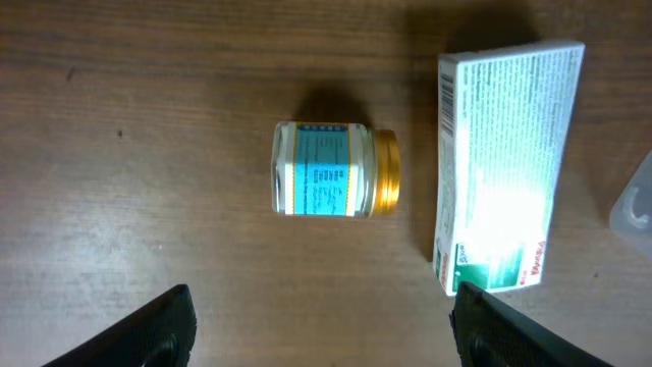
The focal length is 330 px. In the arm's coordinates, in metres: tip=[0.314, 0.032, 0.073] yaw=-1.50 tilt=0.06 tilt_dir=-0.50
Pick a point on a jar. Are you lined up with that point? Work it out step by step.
Jar: at (336, 162)
Going straight down, the gripper lands at: (321, 222)
Offset right in the picture ≈ 0.006 m
Offset up in the picture ≈ 0.026 m
Picture right, in the arm's axes = (cos(yaw), sin(yaw)) = (cos(-1.50), sin(-1.50)) = (0.071, -0.997)
Picture up, in the arm's axes = (-sin(yaw), cos(yaw)) = (0.997, 0.071)
Move = offset right × picture right + offset up × picture up = 0.006 × (0.071, -0.997) + 0.026 × (0.997, 0.071) = (0.026, -0.004) m
New position = tip + move = (0.314, 0.032) + (0.026, -0.004) = (0.340, 0.028) m
Distance to move = √(0.026² + (-0.004)²) = 0.026 m
Lined up (within 0.02 m)? 0.026 ≥ 0.02, so no
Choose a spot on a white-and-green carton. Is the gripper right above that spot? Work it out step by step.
White-and-green carton: at (507, 87)
Going straight down, the gripper lands at: (321, 222)
Offset right in the picture ≈ 0.074 m
Offset up in the picture ≈ 0.054 m
Picture right, in the arm's axes = (cos(yaw), sin(yaw)) = (cos(-1.50), sin(-1.50)) = (0.071, -0.997)
Picture up, in the arm's axes = (-sin(yaw), cos(yaw)) = (0.997, 0.071)
Move = offset right × picture right + offset up × picture up = 0.074 × (0.071, -0.997) + 0.054 × (0.997, 0.071) = (0.059, -0.070) m
New position = tip + move = (0.314, 0.032) + (0.059, -0.070) = (0.373, -0.038) m
Distance to move = √(0.059² + (-0.070)²) = 0.092 m
Lined up (within 0.02 m)? 0.092 ≥ 0.02, so no
